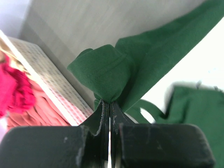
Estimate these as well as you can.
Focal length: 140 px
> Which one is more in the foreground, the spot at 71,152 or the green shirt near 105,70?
The spot at 71,152
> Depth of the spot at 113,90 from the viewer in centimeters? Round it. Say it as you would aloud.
Fourteen centimetres
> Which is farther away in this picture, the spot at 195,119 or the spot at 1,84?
The spot at 1,84
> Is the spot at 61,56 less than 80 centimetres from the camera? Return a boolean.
True
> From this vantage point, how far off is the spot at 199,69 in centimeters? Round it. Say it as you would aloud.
Twenty-four centimetres
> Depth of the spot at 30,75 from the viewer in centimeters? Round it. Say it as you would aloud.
Thirty centimetres
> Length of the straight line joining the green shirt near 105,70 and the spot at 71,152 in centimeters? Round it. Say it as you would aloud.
Twelve centimetres
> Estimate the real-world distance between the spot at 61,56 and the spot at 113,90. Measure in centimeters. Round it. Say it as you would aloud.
Twenty-eight centimetres
